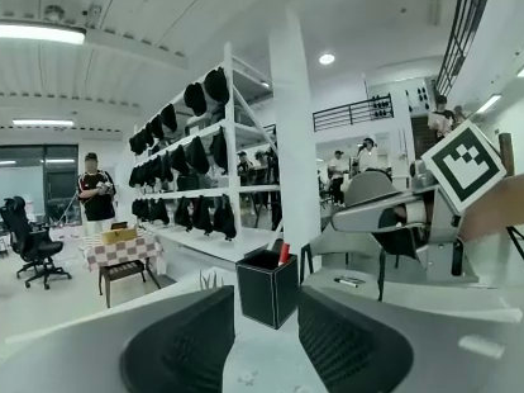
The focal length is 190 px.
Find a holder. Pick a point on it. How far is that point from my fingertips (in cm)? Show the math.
Where the fingertips would meet: at (278, 285), depth ≈ 11.0 cm
Holder: at (267, 289), depth ≈ 31.0 cm
Forward = object depth − fingertip depth = 31.0 − 11.0 = 20.0 cm
Right of the fingertips ≈ -0.4 cm
Down from the fingertips ≈ 10.6 cm
Distance = √(forward² + right² + down²) = √(20.0² + (-0.4)² + 10.6²) = 22.6 cm
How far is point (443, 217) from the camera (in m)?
0.141
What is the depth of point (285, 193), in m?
1.413
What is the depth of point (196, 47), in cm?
197.6
